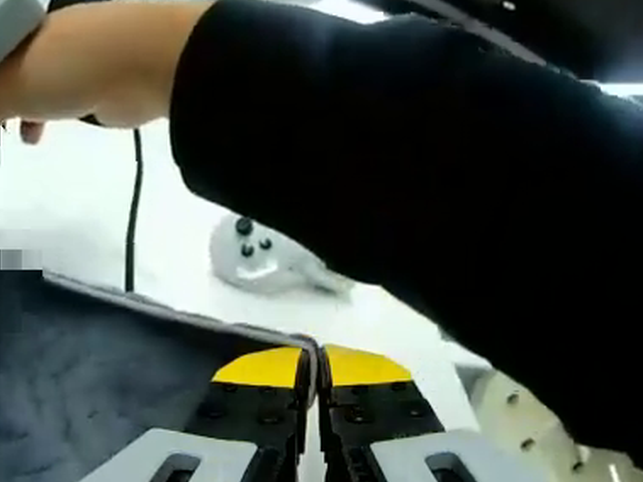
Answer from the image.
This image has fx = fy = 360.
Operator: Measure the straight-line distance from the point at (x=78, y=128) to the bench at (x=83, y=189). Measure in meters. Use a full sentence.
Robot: The real-world distance between the point at (x=78, y=128) and the bench at (x=83, y=189) is approximately 0.217 m.
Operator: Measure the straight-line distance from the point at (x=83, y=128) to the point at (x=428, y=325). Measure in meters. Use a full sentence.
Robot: The real-world distance between the point at (x=83, y=128) and the point at (x=428, y=325) is approximately 0.518 m.
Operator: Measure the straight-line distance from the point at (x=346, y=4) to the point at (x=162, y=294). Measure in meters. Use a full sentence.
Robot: The real-world distance between the point at (x=346, y=4) and the point at (x=162, y=294) is approximately 5.646 m.
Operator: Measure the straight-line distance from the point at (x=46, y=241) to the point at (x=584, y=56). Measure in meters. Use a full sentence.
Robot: The real-world distance between the point at (x=46, y=241) and the point at (x=584, y=56) is approximately 4.594 m.
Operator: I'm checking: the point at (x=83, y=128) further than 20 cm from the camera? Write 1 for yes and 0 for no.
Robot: 1
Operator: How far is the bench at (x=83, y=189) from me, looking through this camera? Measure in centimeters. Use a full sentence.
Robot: The bench at (x=83, y=189) is at a depth of 28.1 cm.
